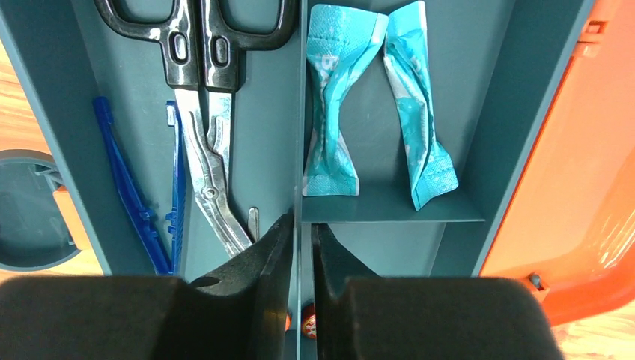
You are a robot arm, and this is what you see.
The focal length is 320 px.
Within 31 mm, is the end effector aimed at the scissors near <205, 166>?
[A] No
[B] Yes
A
